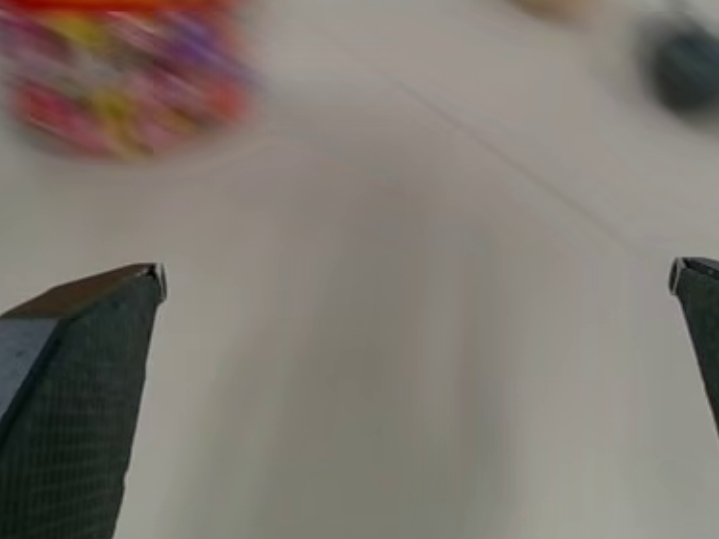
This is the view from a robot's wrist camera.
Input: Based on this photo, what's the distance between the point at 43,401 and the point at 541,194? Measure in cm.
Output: 30.7 cm
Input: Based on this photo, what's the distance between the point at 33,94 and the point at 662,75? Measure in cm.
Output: 33.6 cm
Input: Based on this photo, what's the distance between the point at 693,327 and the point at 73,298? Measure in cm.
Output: 7.7 cm
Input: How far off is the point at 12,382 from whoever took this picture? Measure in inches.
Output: 2.7 in
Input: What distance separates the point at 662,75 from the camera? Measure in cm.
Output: 42.8 cm
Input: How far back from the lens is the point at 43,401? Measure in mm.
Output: 68 mm
